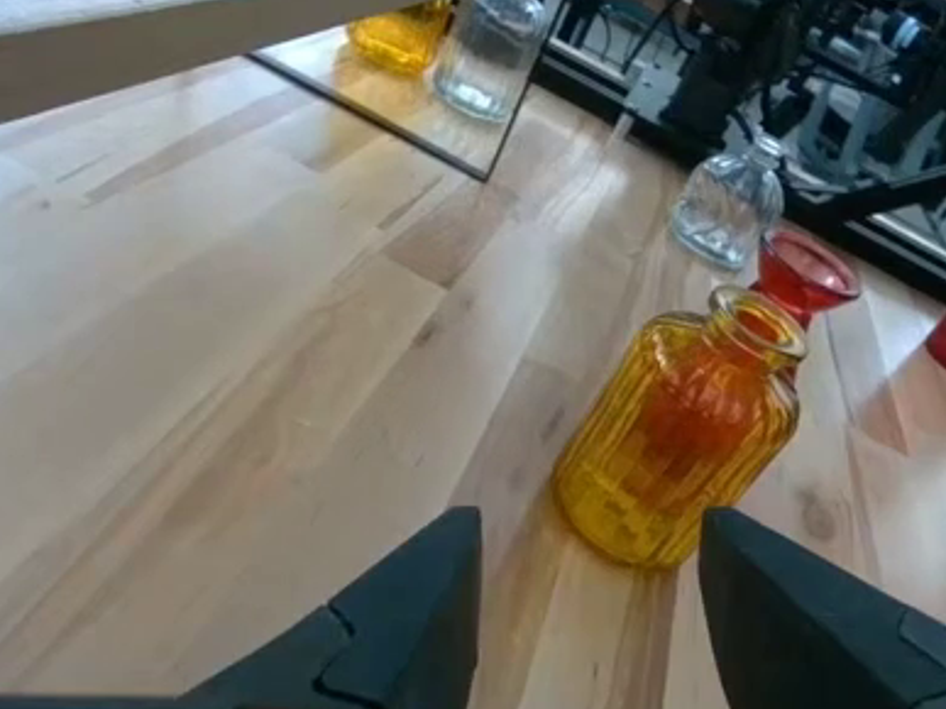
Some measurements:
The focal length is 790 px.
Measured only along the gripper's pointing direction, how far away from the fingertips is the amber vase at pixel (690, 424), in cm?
13.6
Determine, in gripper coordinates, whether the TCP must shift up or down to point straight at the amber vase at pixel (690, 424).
down
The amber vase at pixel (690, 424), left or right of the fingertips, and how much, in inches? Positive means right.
1.5
